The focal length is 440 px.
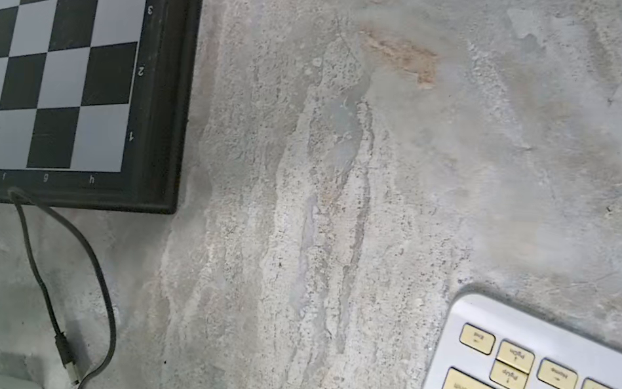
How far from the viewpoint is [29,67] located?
0.939ft

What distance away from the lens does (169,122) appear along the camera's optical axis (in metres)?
0.285

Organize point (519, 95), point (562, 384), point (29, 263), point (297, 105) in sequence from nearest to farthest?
point (562, 384)
point (519, 95)
point (297, 105)
point (29, 263)

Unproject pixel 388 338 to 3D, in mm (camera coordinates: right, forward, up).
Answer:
(38, 247, -71)

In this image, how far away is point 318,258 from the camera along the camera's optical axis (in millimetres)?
259

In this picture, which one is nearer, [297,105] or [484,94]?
[484,94]

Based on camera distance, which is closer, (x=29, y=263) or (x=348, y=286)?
(x=348, y=286)

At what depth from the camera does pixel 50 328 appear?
0.293 meters

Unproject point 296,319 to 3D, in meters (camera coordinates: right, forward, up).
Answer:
(-0.010, 0.256, -0.066)

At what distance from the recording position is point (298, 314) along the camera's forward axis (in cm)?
25.5

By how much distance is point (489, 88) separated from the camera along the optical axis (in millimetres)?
258

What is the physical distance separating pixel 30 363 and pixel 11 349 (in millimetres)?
22

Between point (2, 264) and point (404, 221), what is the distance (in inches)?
11.73

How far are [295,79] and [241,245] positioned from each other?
0.341 ft

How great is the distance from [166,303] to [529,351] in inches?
7.84

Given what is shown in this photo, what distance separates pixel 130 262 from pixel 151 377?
70mm

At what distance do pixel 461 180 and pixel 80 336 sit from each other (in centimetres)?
26.0

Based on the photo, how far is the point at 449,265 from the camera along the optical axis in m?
0.248

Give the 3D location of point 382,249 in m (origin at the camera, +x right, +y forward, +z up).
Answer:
(0.037, 0.255, -0.028)

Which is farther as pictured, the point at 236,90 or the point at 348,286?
the point at 236,90

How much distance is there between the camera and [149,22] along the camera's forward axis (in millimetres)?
267

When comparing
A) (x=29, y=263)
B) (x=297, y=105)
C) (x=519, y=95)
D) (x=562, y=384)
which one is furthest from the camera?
(x=29, y=263)

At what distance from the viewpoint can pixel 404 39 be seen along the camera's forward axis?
273 mm
